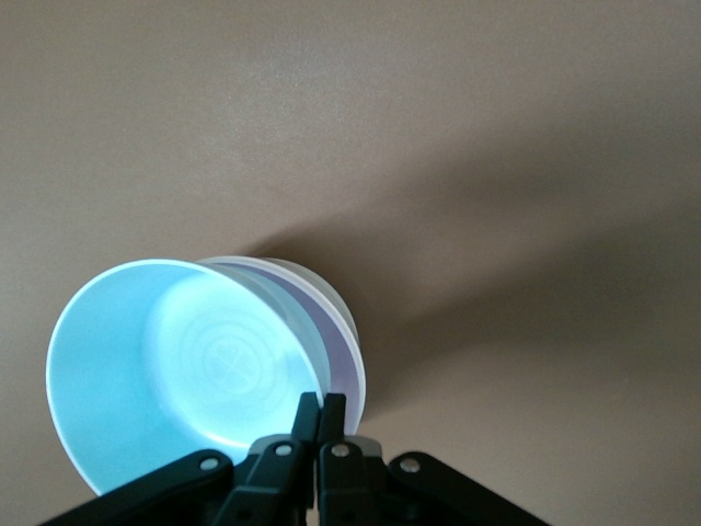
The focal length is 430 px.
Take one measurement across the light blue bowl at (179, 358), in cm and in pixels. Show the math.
Actual span ≈ 10.6 cm
Edge pixels: (49, 393), (317, 331)
Span in pixels = √((317 − 49)² + (393 − 331)²) = 275 px
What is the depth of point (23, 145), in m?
0.24
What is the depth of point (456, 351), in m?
0.23
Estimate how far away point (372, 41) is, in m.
0.20
